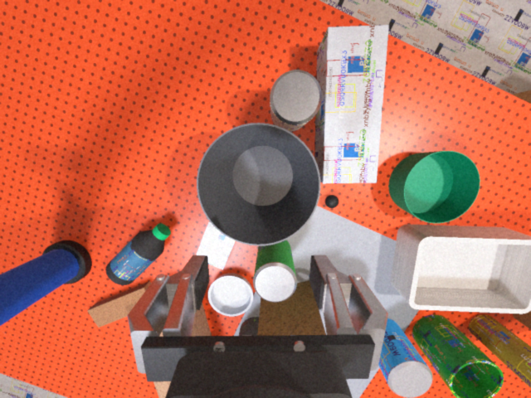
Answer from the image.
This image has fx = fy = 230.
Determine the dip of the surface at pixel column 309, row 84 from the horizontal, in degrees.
1
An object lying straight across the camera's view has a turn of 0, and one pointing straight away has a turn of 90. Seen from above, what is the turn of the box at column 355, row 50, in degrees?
89
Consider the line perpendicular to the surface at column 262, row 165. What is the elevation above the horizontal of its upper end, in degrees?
90
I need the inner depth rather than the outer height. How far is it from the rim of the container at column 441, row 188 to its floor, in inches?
2.0
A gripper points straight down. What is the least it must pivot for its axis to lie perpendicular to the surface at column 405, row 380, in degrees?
0
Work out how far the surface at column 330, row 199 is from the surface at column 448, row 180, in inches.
8.5
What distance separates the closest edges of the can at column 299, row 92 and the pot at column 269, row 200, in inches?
0.4
